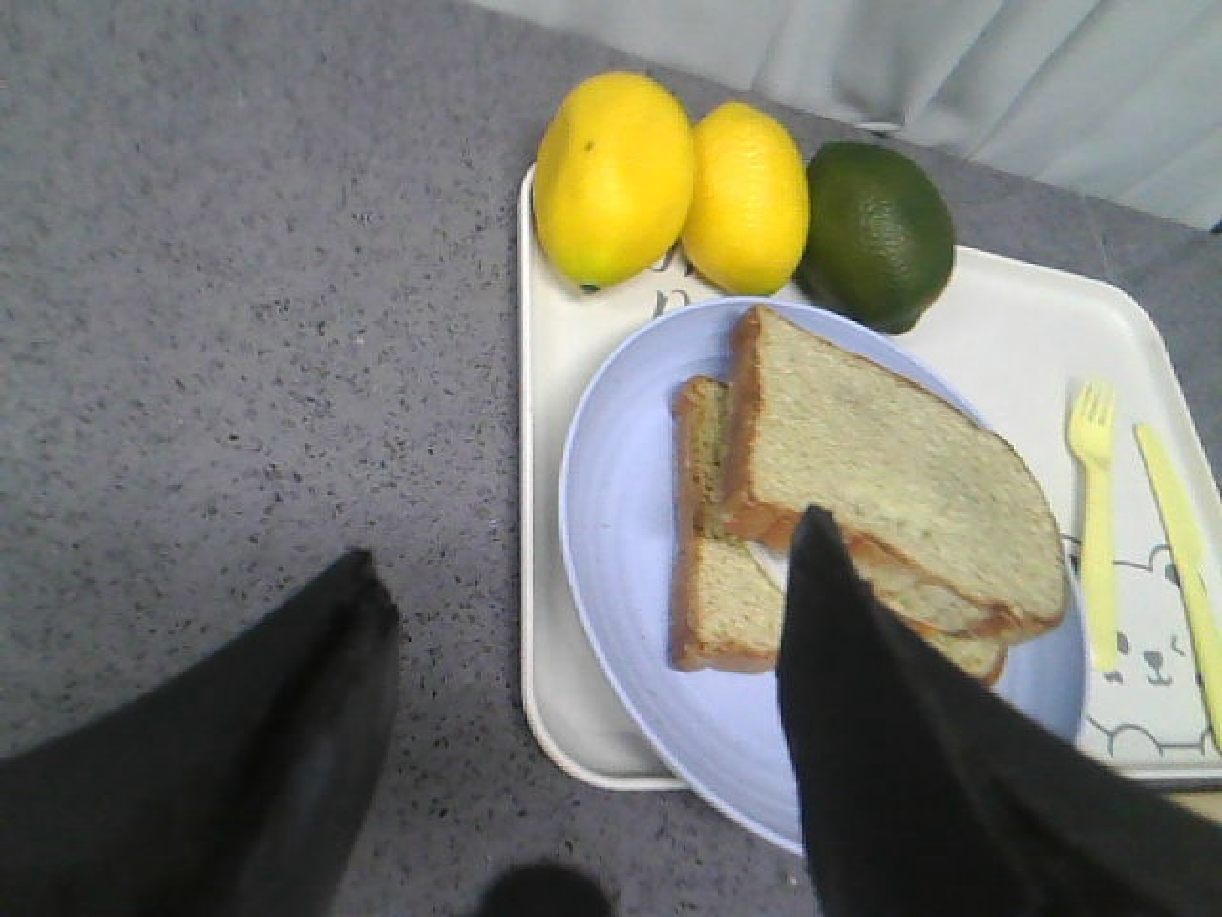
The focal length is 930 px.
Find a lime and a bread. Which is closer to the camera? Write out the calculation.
Lime: pixel (877, 232), depth: about 39.7 cm
Bread: pixel (896, 459), depth: about 33.9 cm
Depths: 33.9 < 39.7
Closer: bread
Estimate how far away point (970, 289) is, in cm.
50.0
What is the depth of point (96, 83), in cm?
34.7
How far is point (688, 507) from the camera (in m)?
0.34
